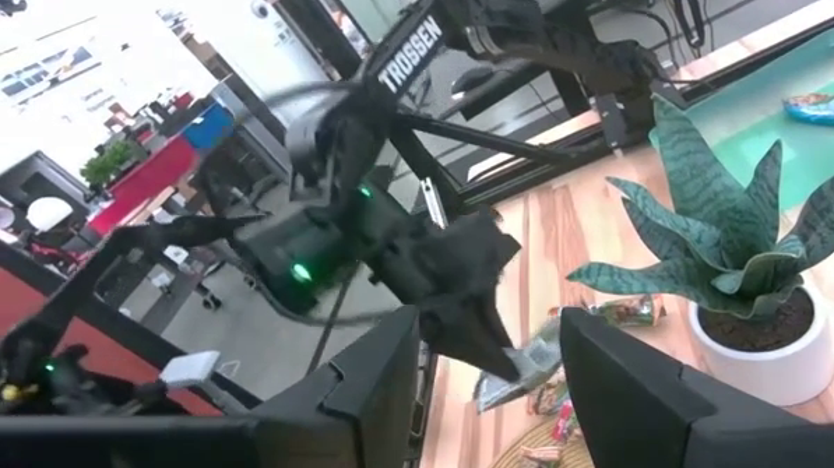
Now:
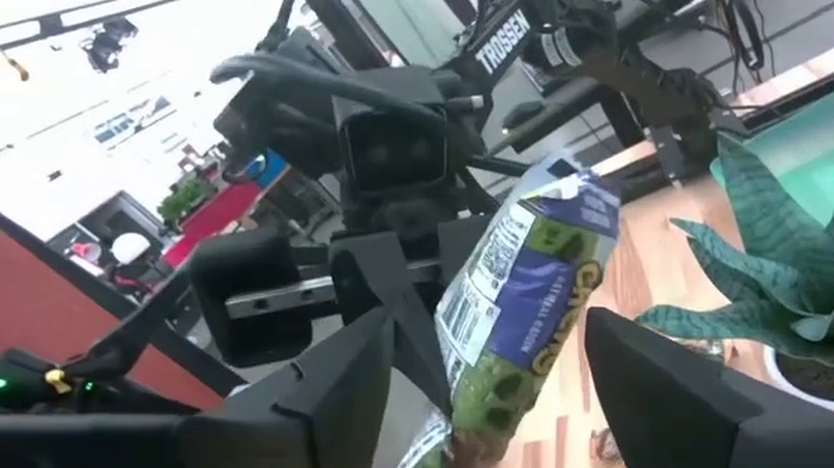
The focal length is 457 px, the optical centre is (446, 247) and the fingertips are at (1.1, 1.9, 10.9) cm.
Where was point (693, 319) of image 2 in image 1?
[624, 275]
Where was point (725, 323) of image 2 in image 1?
[653, 279]
